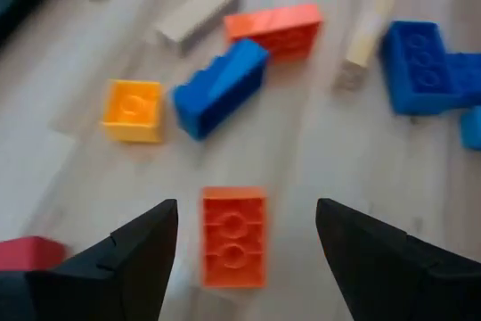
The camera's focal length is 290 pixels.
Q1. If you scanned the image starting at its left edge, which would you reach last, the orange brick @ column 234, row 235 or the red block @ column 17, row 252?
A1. The orange brick

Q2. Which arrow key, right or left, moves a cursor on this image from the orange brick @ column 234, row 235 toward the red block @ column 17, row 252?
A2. Left

